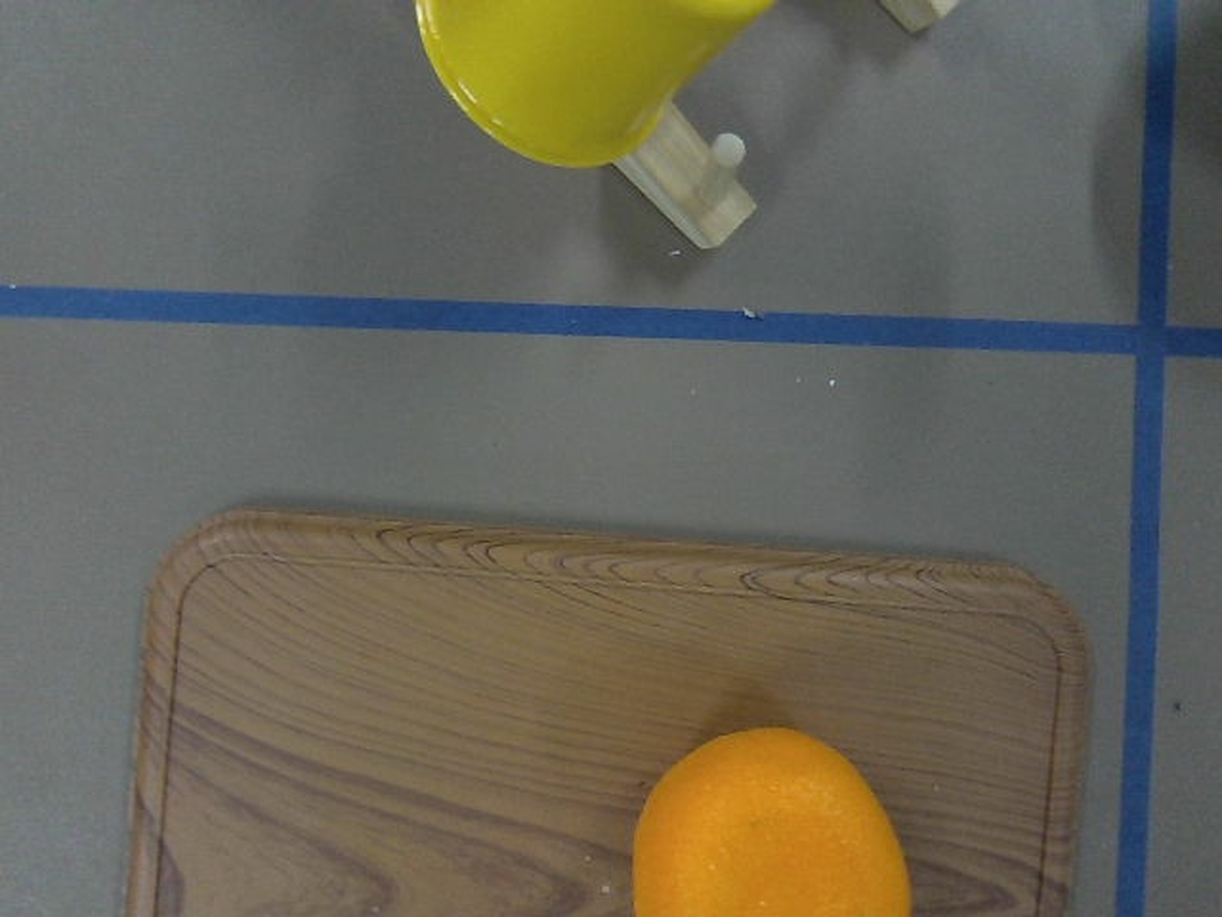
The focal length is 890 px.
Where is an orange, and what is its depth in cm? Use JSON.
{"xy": [772, 831], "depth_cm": 23.7}
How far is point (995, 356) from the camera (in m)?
0.297
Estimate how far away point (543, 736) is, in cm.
27.8
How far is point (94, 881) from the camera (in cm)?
28.8
